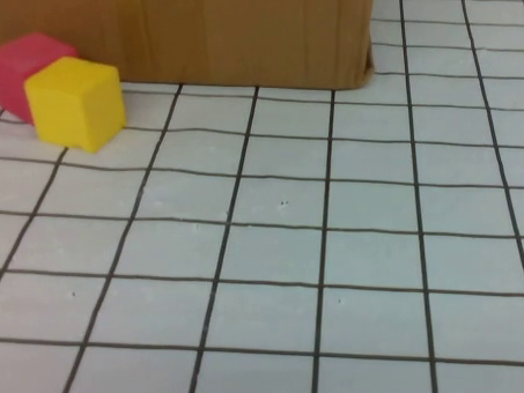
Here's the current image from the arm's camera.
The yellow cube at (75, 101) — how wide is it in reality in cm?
4.6cm

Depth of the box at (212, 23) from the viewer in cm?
40.1cm

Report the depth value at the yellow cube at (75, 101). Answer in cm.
35.7cm

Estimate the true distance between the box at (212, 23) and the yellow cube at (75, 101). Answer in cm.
9.3cm

